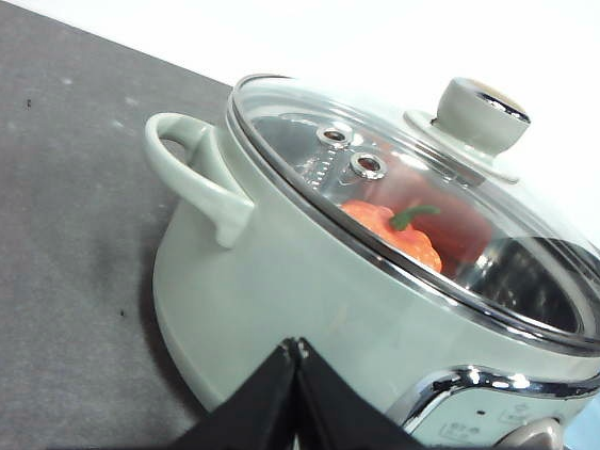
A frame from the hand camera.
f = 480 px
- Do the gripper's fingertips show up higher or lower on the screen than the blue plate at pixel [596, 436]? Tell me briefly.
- The gripper's fingertips are higher in the 2D image.
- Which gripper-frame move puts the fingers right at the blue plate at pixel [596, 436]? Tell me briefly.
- That's 0.256m to the right, 0.216m down and 0.217m forward.
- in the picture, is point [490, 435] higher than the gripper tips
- No.
